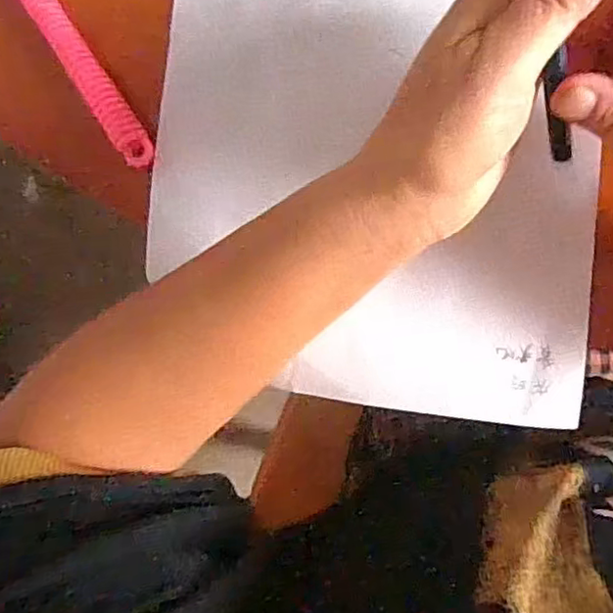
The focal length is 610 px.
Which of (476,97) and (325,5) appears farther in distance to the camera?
(325,5)

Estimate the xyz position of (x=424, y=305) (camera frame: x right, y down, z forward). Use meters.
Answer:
(0.067, -0.003, 0.327)

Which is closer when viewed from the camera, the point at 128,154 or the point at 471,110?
the point at 471,110

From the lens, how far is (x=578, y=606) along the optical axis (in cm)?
24.4

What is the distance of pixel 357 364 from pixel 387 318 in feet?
0.10

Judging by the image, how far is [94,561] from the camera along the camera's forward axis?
294 millimetres

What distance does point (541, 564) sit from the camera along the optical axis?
255mm

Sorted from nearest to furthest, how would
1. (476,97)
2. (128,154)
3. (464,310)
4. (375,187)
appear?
(476,97)
(375,187)
(464,310)
(128,154)

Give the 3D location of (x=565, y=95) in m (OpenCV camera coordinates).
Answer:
(0.098, -0.080, 0.211)

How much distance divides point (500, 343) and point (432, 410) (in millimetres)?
52

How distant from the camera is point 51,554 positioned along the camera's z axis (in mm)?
283

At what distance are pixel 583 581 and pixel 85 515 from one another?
0.21m

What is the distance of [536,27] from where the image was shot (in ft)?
0.60

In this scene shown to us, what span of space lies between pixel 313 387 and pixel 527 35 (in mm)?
221

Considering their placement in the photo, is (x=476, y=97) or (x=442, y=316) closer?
(x=476, y=97)

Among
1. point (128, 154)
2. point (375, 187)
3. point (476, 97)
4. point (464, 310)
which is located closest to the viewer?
point (476, 97)

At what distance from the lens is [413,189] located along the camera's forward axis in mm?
209

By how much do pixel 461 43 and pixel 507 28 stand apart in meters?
0.02

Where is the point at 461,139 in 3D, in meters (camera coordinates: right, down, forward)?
(0.053, -0.057, 0.195)

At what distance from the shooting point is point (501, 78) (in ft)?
0.62

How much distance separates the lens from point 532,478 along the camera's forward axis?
302 millimetres

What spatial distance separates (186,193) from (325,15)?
0.410 ft

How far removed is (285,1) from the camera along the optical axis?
32.9 centimetres
